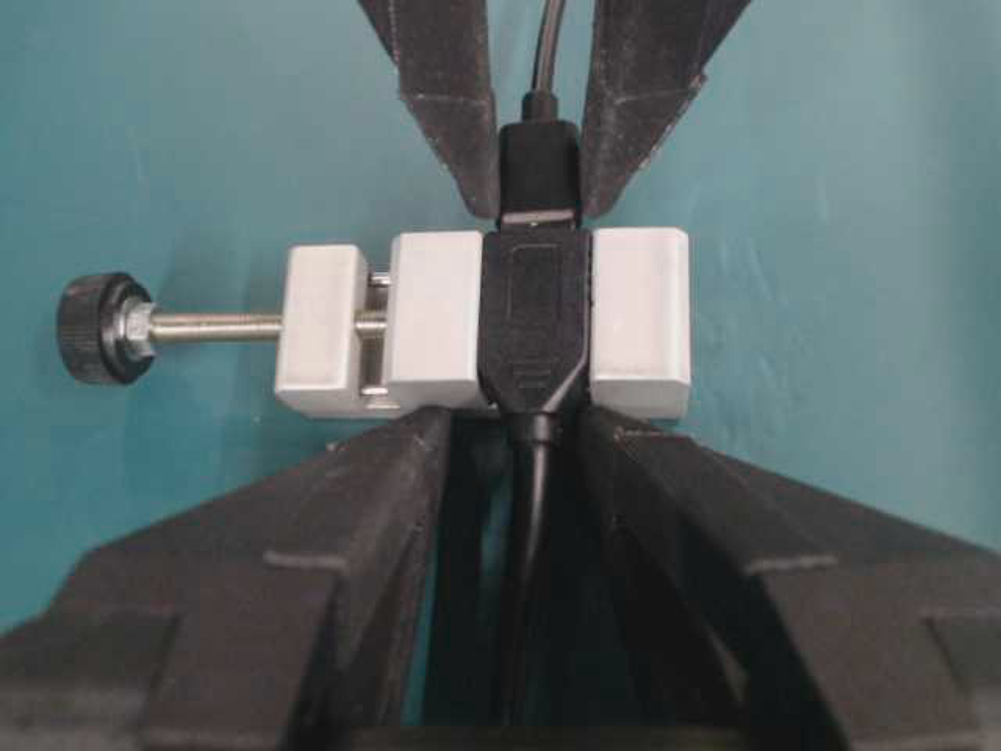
How much distance separates the camera from the white clamp block at <432, 313>? Give it in cm. A rough figure will do. Just the number.
Answer: 13
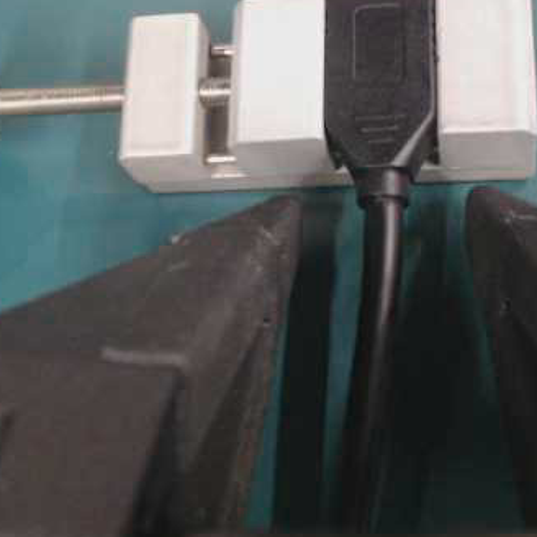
How much distance separates the camera from the white clamp block at <162, 125>? Give it in cm. A rough figure will do. Just the number.
Answer: 15
